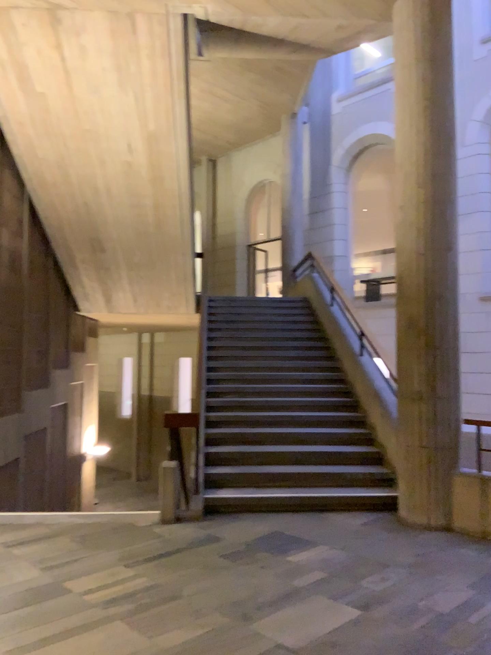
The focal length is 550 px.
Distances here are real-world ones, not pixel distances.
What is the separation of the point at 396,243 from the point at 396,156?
0.81 meters

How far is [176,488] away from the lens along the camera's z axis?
4867 mm

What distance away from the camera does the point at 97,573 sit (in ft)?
12.0

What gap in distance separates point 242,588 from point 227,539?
2.97ft

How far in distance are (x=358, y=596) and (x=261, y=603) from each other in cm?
60

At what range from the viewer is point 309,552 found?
403 centimetres

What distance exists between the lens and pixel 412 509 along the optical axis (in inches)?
186

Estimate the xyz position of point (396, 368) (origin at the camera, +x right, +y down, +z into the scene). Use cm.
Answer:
(134, 43, 484)

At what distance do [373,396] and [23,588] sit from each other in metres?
3.15

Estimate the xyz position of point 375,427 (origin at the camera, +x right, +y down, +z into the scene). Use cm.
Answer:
(119, 97, 494)

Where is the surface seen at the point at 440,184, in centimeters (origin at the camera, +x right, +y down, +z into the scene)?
(174, -121, 486)

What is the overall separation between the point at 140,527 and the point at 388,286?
3027 mm

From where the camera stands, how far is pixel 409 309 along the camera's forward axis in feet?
15.7

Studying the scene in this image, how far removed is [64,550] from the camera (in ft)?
13.3

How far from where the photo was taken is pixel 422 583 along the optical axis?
3508 millimetres

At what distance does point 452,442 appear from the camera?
464 cm

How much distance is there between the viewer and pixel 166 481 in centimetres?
482
